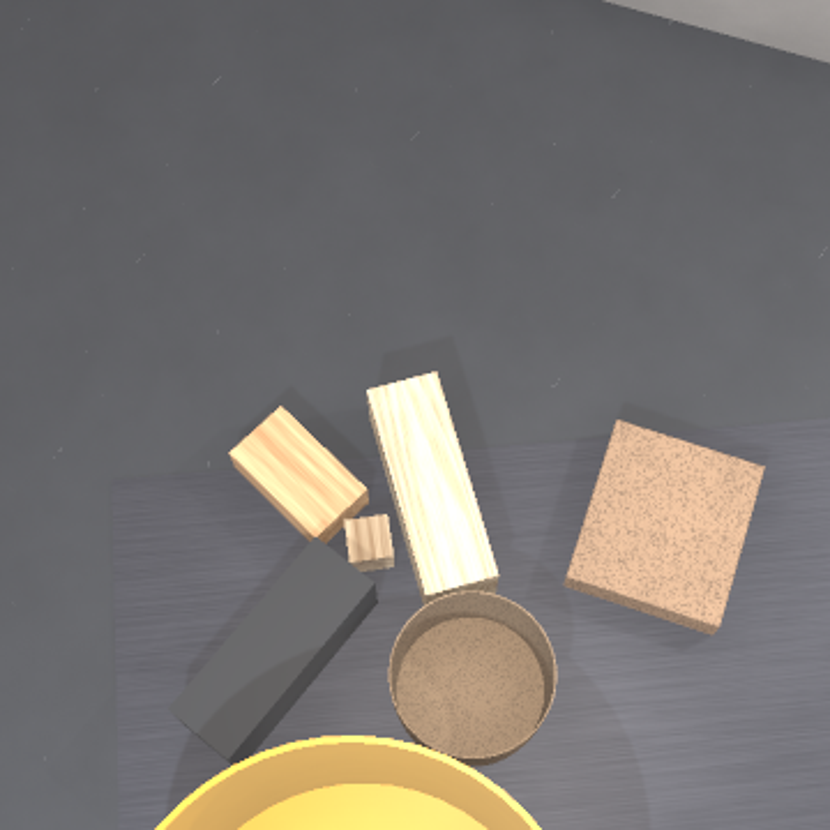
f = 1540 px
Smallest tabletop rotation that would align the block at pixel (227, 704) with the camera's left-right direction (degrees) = 51
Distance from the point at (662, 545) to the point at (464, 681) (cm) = 15
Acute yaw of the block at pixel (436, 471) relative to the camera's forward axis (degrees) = 14
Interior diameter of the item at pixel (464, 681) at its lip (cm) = 10
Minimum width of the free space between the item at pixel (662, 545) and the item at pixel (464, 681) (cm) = 4
